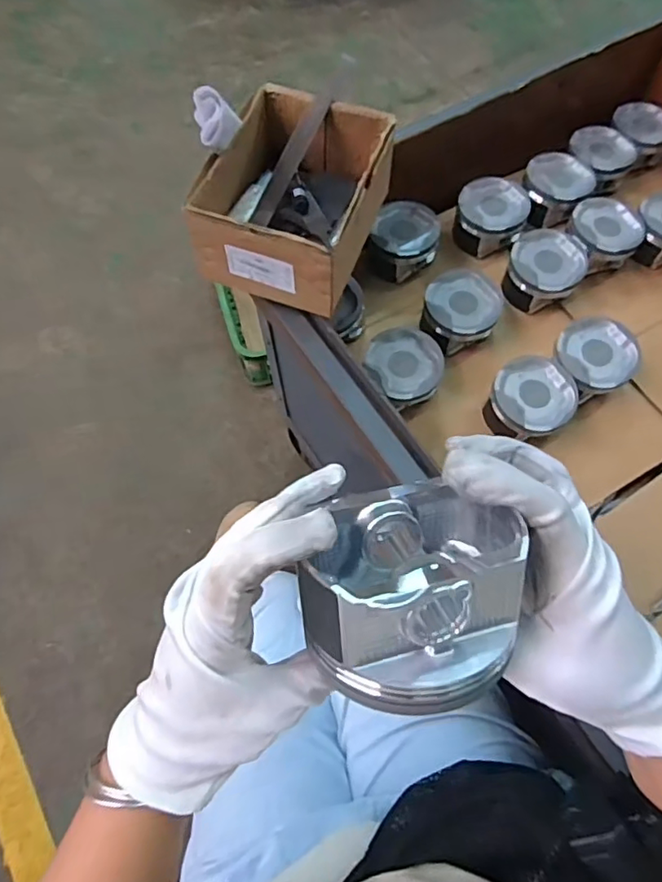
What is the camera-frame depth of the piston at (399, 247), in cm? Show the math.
Edge pixels: (402, 201), (402, 283)
Real span parallel to the image plane ≈ 10.8 cm
Span in pixels = 283 - 201 = 82 px
Focal length ≈ 560 px
Distance = focal length · real span / span in pixels = 560 · 10.8 / 82 = 73.8 cm
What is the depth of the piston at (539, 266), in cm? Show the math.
Edge pixels: (505, 271), (587, 270)
Real span parallel to the image plane ≈ 10.5 cm
Span in pixels = √((587 - 505)² + (271 - 270)²) = 82 px
Distance = focal length · real span / span in pixels = 560 · 10.5 / 82 = 71.7 cm
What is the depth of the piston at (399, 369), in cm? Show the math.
Edge pixels: (381, 332), (431, 397)
Real span parallel to the image plane ≈ 9.6 cm
Span in pixels = √((431 - 381)² + (397 - 332)²) = 82 px
Distance = focal length · real span / span in pixels = 560 · 9.6 / 82 = 65.6 cm
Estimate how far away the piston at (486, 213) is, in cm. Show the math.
Edge pixels: (486, 176), (486, 257)
Real span parallel to the image plane ≈ 10.8 cm
Span in pixels = 257 - 176 = 81 px
Distance = focal length · real span / span in pixels = 560 · 10.8 / 81 = 74.7 cm
